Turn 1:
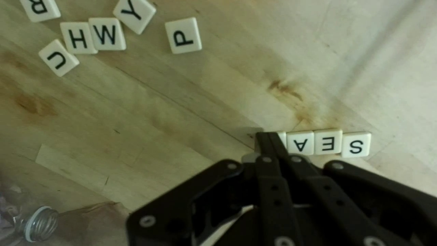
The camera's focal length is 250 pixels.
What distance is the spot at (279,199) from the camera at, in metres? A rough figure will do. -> 0.09 meters
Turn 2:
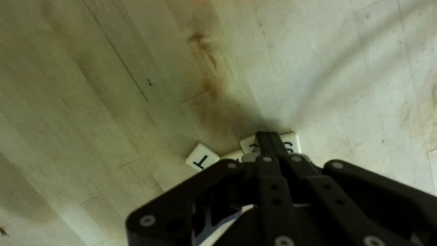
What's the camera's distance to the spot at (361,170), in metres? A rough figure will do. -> 0.12 meters
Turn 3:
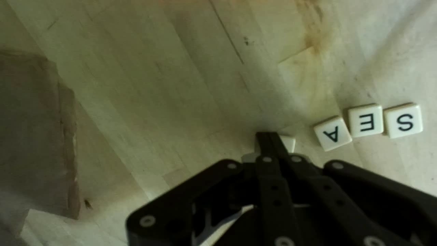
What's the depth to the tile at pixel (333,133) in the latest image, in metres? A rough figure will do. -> 0.16 meters
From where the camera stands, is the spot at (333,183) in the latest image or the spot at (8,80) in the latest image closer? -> the spot at (333,183) in the latest image
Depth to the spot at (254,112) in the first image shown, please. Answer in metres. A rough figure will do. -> 0.17 meters
